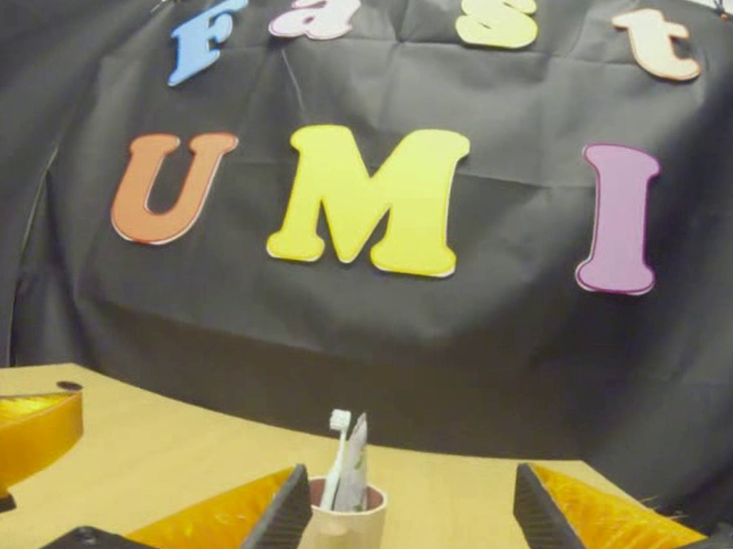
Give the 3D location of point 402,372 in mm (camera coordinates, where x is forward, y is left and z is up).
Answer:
(710, -59, -193)

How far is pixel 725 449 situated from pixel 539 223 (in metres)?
0.64

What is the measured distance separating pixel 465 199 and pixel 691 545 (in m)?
0.71

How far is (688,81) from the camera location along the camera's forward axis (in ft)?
2.12

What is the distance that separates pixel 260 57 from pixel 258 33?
0.366ft

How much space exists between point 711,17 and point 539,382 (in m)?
1.22

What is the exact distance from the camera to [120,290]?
2.755ft

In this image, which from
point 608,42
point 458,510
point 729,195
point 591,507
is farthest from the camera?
point 608,42

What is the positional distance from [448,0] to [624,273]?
84.1 cm

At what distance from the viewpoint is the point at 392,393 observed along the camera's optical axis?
0.71m

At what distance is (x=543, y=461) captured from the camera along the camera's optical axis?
65.7 centimetres

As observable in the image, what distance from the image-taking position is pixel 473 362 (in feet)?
2.24

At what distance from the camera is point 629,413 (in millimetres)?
606

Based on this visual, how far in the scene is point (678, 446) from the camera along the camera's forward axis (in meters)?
0.56

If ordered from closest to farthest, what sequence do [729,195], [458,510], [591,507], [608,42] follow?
[591,507] < [458,510] < [729,195] < [608,42]

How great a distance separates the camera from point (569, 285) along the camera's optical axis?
0.64 meters

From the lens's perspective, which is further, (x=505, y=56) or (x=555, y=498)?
(x=505, y=56)

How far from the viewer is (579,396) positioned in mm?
641

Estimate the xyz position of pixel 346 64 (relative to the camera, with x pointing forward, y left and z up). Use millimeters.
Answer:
(841, 59, 536)

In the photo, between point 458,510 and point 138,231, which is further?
point 138,231

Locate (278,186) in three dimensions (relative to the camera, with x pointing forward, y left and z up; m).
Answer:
(0.819, 0.181, 0.199)

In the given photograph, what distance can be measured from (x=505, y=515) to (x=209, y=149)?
97.1 cm
